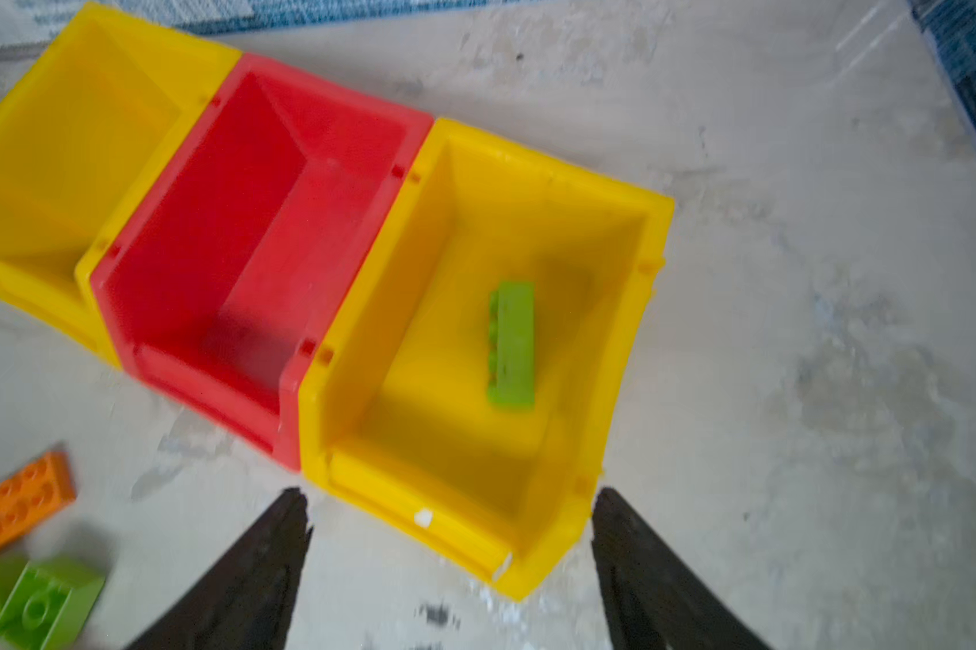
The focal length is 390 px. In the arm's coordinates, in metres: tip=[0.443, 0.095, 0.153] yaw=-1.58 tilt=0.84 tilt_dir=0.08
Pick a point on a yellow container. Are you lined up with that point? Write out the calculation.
Yellow container: at (476, 476)
Spot straight below the gripper: (467, 488)
Error right in the image ≈ 0.005 m
Error up in the image ≈ 0.006 m
Image right, in the arm's axes = (cos(yaw), sin(yaw)) = (cos(-1.58), sin(-1.58)) = (-0.009, -1.000)
Image up, in the arm's axes = (-sin(yaw), cos(yaw)) = (1.000, -0.009)
Move = error right * image right + error up * image up = 0.005 * (-0.009, -1.000) + 0.006 * (1.000, -0.009) = (0.006, -0.005) m
Goal = tip + move = (0.443, 0.095) + (0.006, -0.005) = (0.449, 0.090) m
Length of the move = sqrt(0.006^2 + (-0.005)^2) = 0.008 m
Lined up (within 0.02 m)? 0.008 < 0.02, so yes
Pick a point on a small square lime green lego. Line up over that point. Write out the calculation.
Small square lime green lego: at (43, 617)
Spot straight below the gripper: (467, 488)
Error right in the image ≈ -0.221 m
Error up in the image ≈ -0.056 m
Image right, in the arm's axes = (cos(yaw), sin(yaw)) = (cos(-1.58), sin(-1.58)) = (-0.009, -1.000)
Image up, in the arm's axes = (-sin(yaw), cos(yaw)) = (1.000, -0.009)
Move = error right * image right + error up * image up = -0.221 * (-0.009, -1.000) + (-0.056) * (1.000, -0.009) = (-0.054, 0.222) m
Goal = tip + move = (0.443, 0.095) + (-0.054, 0.222) = (0.389, 0.317) m
Length of the move = sqrt((-0.054)^2 + 0.222^2) = 0.228 m
Already lined up (within 0.02 m)? 0.228 >= 0.02, so no
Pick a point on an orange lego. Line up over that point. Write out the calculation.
Orange lego: at (35, 493)
Spot straight below the gripper: (467, 488)
Error right in the image ≈ -0.251 m
Error up in the image ≈ -0.001 m
Image right, in the arm's axes = (cos(yaw), sin(yaw)) = (cos(-1.58), sin(-1.58)) = (-0.009, -1.000)
Image up, in the arm's axes = (-sin(yaw), cos(yaw)) = (1.000, -0.009)
Move = error right * image right + error up * image up = -0.251 * (-0.009, -1.000) + (-0.001) * (1.000, -0.009) = (0.001, 0.251) m
Goal = tip + move = (0.443, 0.095) + (0.001, 0.251) = (0.444, 0.346) m
Length of the move = sqrt(0.001^2 + 0.251^2) = 0.251 m
Already lined up (within 0.02 m)? 0.251 >= 0.02, so no
